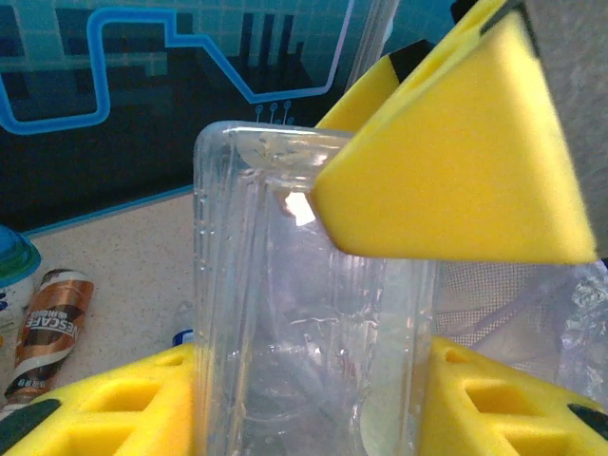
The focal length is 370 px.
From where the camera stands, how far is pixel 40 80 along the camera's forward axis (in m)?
0.451

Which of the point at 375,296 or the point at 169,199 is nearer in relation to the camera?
the point at 375,296

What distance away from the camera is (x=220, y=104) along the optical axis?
0.655 m

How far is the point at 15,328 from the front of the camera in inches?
16.79

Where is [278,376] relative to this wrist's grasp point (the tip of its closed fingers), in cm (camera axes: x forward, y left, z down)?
(-2.2, 0.6, -0.6)

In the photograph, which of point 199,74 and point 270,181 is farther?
point 199,74

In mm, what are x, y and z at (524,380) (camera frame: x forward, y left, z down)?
(70, -42, 29)

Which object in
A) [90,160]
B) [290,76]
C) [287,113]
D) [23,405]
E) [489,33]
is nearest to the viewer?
[489,33]

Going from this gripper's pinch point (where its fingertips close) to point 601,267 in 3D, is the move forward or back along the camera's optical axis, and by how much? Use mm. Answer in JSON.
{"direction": "forward", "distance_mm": 179}

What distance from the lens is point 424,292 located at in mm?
75

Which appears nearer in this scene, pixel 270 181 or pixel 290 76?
pixel 270 181

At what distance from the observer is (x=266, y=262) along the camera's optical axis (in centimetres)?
6.9

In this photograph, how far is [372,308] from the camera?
0.241ft

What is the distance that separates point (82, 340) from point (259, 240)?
46.7cm

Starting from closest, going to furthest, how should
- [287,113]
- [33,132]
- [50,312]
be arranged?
[50,312] → [33,132] → [287,113]

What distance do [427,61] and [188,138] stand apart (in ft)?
2.105

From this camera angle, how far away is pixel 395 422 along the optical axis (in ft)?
0.246

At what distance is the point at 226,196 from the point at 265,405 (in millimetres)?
41

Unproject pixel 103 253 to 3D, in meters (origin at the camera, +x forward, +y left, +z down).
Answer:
(0.537, 0.294, 0.038)

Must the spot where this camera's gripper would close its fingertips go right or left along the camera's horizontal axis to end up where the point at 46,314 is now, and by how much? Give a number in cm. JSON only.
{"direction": "left", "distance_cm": 27.6}

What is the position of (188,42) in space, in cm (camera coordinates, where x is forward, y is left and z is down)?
(54.6, 17.2, -27.6)

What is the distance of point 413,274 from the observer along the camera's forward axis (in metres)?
0.075

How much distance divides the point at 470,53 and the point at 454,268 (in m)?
0.343

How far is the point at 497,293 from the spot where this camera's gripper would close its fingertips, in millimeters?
293

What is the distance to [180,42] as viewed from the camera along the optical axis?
0.539 m

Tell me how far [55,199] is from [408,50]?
59.4cm

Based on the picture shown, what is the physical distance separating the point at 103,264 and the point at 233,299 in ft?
1.740
